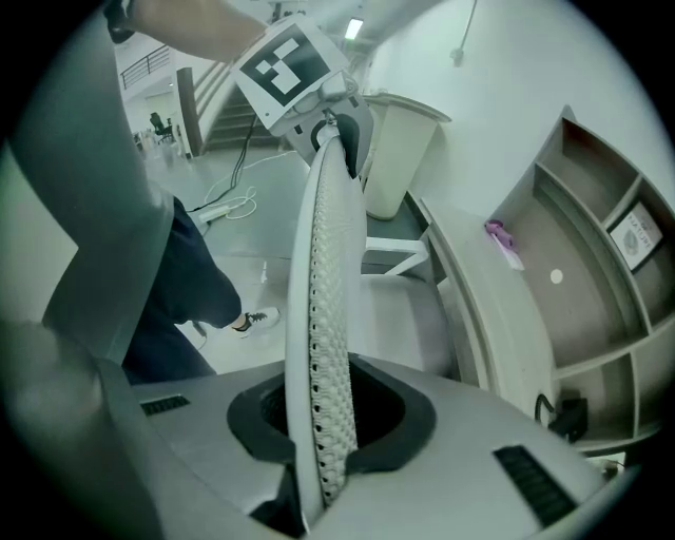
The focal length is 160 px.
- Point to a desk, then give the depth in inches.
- (476, 295), 11.8 in
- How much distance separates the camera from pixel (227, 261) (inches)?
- 30.1 in.
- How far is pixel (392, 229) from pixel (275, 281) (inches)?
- I get 34.4 in.
